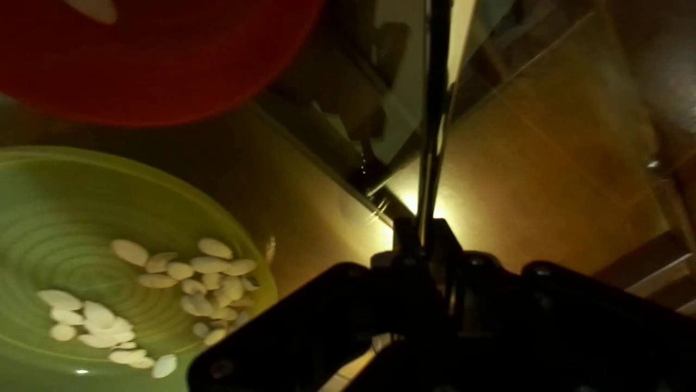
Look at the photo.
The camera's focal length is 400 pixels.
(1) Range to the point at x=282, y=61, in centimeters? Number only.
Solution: 12.7
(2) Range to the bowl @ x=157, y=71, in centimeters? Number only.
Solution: 13.7
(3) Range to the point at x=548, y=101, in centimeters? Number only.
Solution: 30.2
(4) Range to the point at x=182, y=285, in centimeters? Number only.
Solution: 22.4
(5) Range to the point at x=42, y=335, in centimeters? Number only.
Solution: 23.2
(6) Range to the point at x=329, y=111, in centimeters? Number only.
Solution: 26.9
